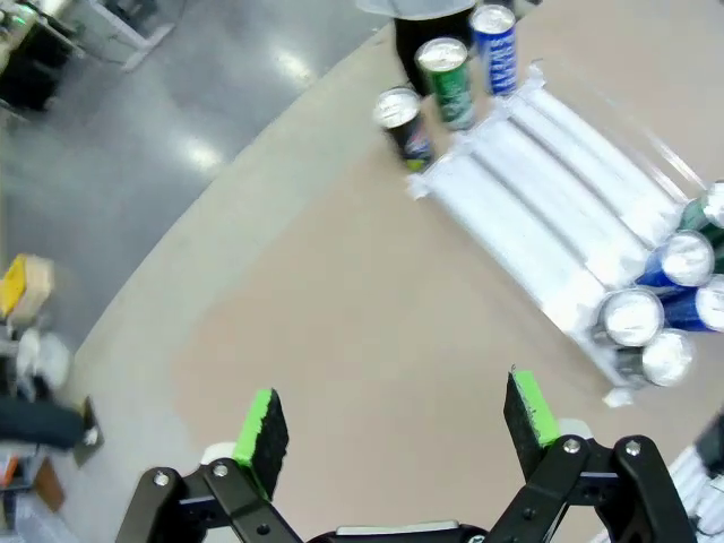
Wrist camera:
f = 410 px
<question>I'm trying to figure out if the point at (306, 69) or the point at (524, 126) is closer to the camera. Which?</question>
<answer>the point at (524, 126)</answer>
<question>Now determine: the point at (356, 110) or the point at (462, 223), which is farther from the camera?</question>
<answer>the point at (356, 110)</answer>
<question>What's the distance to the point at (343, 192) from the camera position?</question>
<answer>22.2 inches</answer>
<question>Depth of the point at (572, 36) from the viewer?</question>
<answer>19.5 inches</answer>
